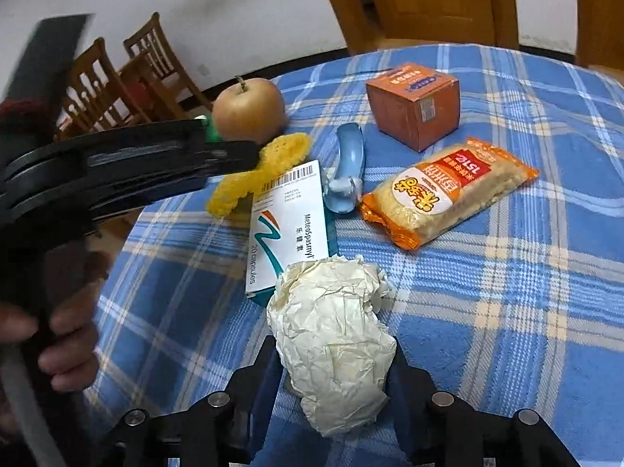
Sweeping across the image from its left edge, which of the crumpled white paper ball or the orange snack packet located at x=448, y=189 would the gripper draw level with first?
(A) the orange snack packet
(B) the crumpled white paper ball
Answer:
B
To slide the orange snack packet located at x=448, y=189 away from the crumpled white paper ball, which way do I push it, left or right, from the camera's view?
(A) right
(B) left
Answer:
A
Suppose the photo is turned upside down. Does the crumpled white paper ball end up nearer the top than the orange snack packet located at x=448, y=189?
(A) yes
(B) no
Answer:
A
